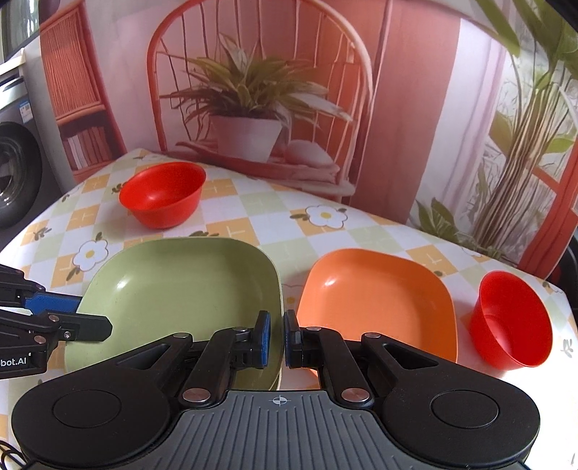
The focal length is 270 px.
Tell me how far into the scene point (313, 384) sits, measured from the camera. Use cm. No need to be exact. Number only.
Answer: 20
Say how far point (237, 288) is from point (313, 384). Use cm. No need to be exact. Number only.
Answer: 10
Work out how far point (144, 69) is from the camera's viewpoint. Use cm. No need to be exact. Number only.
Answer: 39
How far into the scene is point (237, 288), counting from the camera? Use cm. No need to be exact. Number only.
Answer: 19
